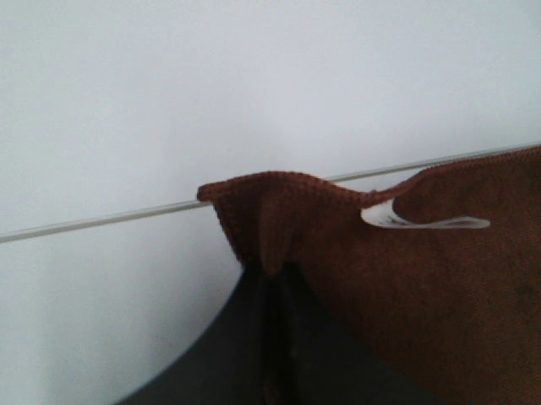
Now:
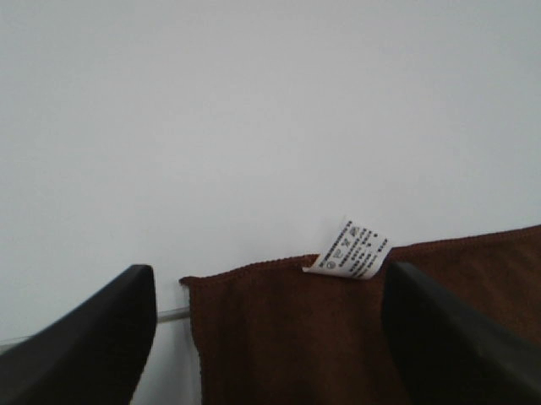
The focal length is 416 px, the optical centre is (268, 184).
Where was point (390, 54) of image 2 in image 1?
out of view
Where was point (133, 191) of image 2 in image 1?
[105, 99]
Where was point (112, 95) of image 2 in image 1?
out of view
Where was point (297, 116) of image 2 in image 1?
[264, 23]
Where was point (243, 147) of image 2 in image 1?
[210, 55]
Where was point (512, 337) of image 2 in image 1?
on the gripper
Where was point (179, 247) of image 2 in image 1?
[152, 154]
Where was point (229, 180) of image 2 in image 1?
[196, 90]
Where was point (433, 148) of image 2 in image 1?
[388, 62]
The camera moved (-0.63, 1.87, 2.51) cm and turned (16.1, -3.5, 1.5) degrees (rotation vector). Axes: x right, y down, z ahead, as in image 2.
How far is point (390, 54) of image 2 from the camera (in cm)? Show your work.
Match in image 1: out of view, so can't triangulate
Depth by eye ≈ 34.0 cm
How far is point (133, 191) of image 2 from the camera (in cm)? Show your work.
Match in image 1: (105, 99)
Lens distortion: small
Without the rotation = (105, 99) rotated by (-16.1, 3.5, -1.5) degrees = (135, 221)
Parallax in y = 221 − 191 = 30 px
Pixels from centre = 221 − 184 = 37 px
Depth = (focal length × move down − pixels from centre × move ahead) ÷ parallax = (416 × 1.87 − 37 × 2.51) ÷ 30 = (777.92 − 92.87) ÷ 30 = 685.05 ÷ 30 = 22.8 cm
